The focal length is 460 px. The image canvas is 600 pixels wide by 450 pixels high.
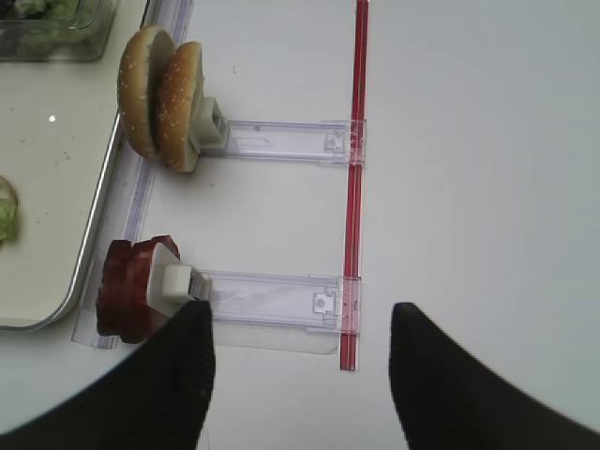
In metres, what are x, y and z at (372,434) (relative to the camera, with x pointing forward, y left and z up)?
(0.281, -0.043, -0.137)

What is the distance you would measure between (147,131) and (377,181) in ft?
0.55

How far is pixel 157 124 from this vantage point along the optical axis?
0.30m

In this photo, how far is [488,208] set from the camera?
334 millimetres

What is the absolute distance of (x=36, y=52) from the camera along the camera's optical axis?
39.8 cm

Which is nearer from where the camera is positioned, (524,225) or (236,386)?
(236,386)

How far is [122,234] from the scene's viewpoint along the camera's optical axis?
340 mm

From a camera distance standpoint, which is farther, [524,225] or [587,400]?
[524,225]

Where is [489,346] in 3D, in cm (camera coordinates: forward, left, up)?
(29.7, -12.1, -8.7)

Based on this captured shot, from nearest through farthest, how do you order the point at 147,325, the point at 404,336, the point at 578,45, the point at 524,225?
the point at 404,336
the point at 147,325
the point at 524,225
the point at 578,45

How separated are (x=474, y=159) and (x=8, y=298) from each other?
1.157 ft

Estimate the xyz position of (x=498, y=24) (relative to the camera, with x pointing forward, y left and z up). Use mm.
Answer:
(399, -169, 161)

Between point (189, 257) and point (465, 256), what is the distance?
0.20m

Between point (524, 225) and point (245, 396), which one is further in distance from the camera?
point (524, 225)

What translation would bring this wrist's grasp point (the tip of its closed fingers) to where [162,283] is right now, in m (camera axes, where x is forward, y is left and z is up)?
(0.154, 0.083, -0.010)

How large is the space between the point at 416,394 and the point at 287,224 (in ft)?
0.80

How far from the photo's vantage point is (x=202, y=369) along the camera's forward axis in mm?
108

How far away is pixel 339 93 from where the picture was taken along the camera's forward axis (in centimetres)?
37.9

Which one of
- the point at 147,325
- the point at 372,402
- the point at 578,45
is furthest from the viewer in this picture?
the point at 578,45

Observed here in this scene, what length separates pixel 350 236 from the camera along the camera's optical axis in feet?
1.08

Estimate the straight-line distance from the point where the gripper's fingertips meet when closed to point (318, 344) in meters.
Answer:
0.19

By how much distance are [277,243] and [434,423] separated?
25.1cm

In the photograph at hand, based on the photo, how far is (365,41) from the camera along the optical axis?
399 millimetres

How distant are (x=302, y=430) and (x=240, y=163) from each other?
194 mm

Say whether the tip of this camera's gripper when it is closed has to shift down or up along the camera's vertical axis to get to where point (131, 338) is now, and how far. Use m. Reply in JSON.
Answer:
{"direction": "down", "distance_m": 0.042}

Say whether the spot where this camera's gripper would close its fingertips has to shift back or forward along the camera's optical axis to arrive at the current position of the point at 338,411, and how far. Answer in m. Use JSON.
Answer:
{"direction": "forward", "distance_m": 0.168}

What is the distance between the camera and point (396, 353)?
110 millimetres
